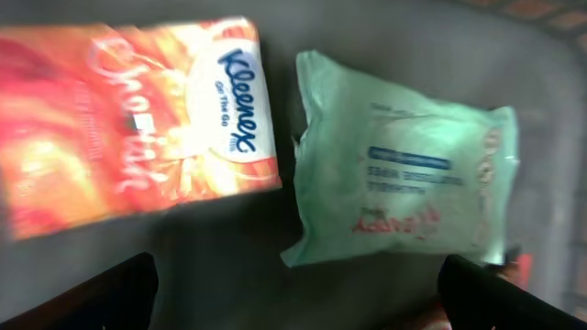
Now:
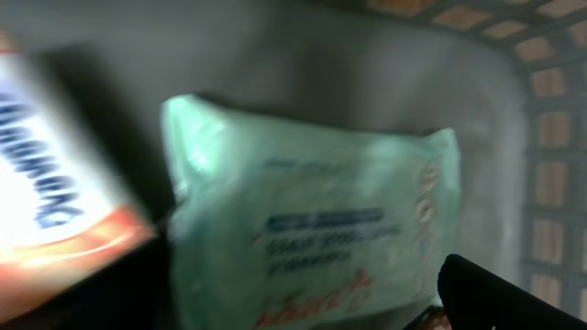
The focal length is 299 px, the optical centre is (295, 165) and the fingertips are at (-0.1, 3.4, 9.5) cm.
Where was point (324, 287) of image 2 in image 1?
[403, 212]
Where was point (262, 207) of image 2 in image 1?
[365, 138]
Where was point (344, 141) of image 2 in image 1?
[427, 100]
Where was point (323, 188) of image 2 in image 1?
[409, 133]
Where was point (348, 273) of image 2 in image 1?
[422, 207]
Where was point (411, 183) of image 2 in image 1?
[475, 144]
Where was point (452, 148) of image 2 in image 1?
[512, 122]
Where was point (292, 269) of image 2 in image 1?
[383, 190]
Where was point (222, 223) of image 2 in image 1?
[335, 144]
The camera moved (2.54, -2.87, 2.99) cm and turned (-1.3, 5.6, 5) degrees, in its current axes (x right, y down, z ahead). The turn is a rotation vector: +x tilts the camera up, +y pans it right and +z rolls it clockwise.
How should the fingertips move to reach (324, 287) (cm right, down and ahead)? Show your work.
Match in image 1: (403, 212)
Lens distortion: small
Corrected for the turn = (403, 212) rotated by (1.3, -5.6, -5) degrees = (374, 196)
Shift in y = 196 − 287 = -91 px
Pixels from centre = 196 − 165 = 31 px
Depth = (focal length × move down − pixels from centre × move ahead) / shift = (299 × (-2.87) − 31 × 2.99) / (-91) = (-858.13 − 92.69) / (-91) = -950.82 / (-91) = 10.4 cm
Right of the camera = (x − centre x) × depth / focal length = (324 − 295) × 10.4 / 299 = 1.0 cm
Down from the camera = (y − centre y) × depth / focal length = (287 − 165) × 10.4 / 299 = 4.2 cm
From the fingertips = (right, down, depth) − fingertips = (1.0, 4.2, 10.4) − (-0.1, 3.4, 9.5) = (1.1, 0.8, 0.9) cm
Between the fingers? maybe
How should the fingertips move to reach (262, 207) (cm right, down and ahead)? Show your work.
Match in image 1: (365, 138)
Lens distortion: small
Corrected for the turn = (365, 138) rotated by (1.3, -5.6, -5) degrees = (332, 127)
Shift in y = 127 − 207 = -80 px
Pixels from centre = 127 − 165 = -38 px
Depth = (focal length × move down − pixels from centre × move ahead) / shift = (299 × (-2.87) − (-38) × 2.99) / (-80) = (-858.13 − (-113.62)) / (-80) = -744.51 / (-80) = 9.3 cm
Right of the camera = (x − centre x) × depth / focal length = (262 − 295) × 9.3 / 299 = -1.0 cm
Down from the camera = (y − centre y) × depth / focal length = (207 − 165) × 9.3 / 299 = 1.3 cm
From the fingertips = (right, down, depth) − fingertips = (-1.0, 1.3, 9.3) − (-0.1, 3.4, 9.5) = (-0.9, -2.1, -0.2) cm
Between the fingers? no
